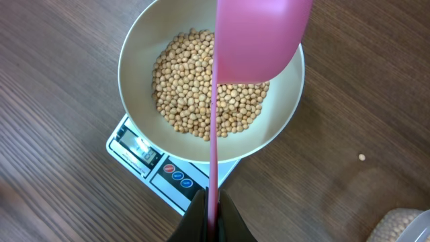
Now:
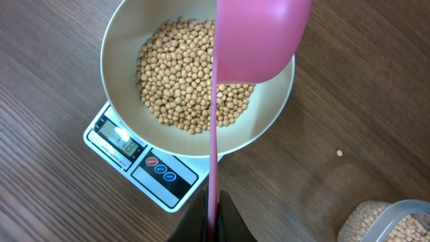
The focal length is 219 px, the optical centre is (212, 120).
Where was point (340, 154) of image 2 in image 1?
[362, 158]
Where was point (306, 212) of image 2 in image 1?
[328, 220]
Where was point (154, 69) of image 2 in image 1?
[168, 80]
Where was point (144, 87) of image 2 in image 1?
[159, 97]
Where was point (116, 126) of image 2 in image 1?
[136, 136]
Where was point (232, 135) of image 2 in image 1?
[245, 140]
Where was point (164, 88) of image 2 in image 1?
[178, 97]
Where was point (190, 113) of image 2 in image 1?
[204, 120]
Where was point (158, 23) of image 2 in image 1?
[171, 35]
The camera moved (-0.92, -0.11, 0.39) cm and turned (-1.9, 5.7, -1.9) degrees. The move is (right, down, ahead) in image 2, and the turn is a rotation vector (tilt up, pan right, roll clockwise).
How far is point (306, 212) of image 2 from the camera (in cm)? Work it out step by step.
Match in image 1: (328, 220)
Lens distortion: small
Corrected for the turn = (328, 220) rotated by (1.9, -5.7, 1.9) degrees = (297, 210)
Shift in x = 297 - 306 = -9 px, too small to triangulate
Depth by eye ≈ 28.3 cm
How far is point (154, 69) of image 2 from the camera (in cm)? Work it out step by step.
Match in image 1: (168, 80)
Lens distortion: small
Corrected for the turn = (168, 80) rotated by (1.9, -5.7, 1.9) degrees = (146, 69)
Shift in x = 146 - 154 = -8 px, too small to triangulate
Depth by eye ≈ 23.0 cm
